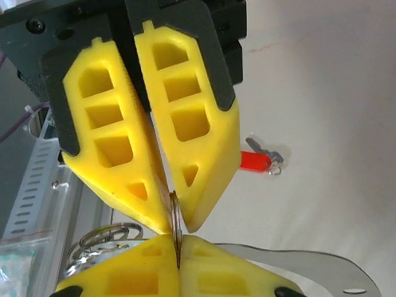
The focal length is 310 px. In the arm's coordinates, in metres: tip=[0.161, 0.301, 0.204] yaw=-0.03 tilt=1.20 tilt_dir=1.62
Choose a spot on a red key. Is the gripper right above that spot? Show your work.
Red key: at (256, 160)
Going straight down, the gripper lands at: (179, 251)
Gap right in the image ≈ 0.046 m
Gap up in the image ≈ 0.167 m
Image right, in the arm's axes = (cos(yaw), sin(yaw)) = (cos(-0.03), sin(-0.03)) = (1.000, -0.030)
Image up, in the arm's axes = (-sin(yaw), cos(yaw)) = (0.030, 1.000)
Move = gap right × image right + gap up × image up = 0.046 × (1.000, -0.030) + 0.167 × (0.030, 1.000) = (0.051, 0.166) m
New position = tip + move = (0.161, 0.301) + (0.051, 0.166) = (0.212, 0.467) m
Length of the move = √(0.051² + 0.166²) = 0.174 m
Lined up (within 0.02 m)? 0.174 ≥ 0.02, so no
